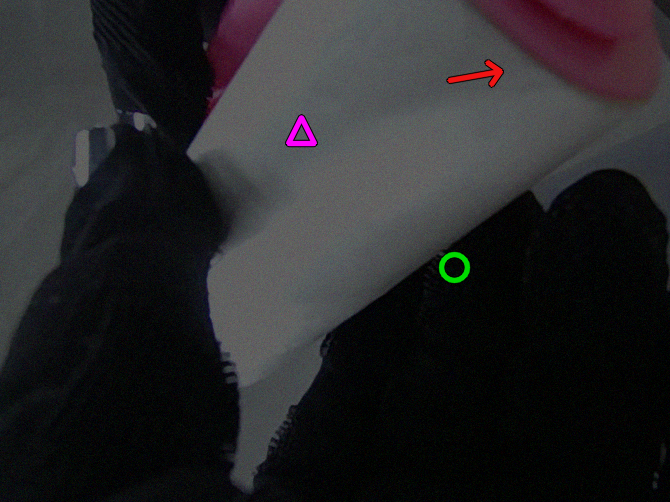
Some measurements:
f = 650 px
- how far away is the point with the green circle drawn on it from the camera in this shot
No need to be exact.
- 111 millimetres.
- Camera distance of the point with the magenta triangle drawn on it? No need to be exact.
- That's 93 millimetres.
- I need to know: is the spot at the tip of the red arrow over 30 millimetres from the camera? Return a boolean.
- True
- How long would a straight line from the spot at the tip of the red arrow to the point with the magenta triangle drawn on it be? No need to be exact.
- ~31 millimetres
